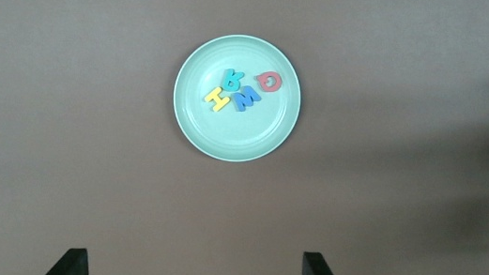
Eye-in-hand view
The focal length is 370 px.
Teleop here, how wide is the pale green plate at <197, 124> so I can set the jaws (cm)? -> I'd estimate 20.0 cm.
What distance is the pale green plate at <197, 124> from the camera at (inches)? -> Depth: 23.5 in.
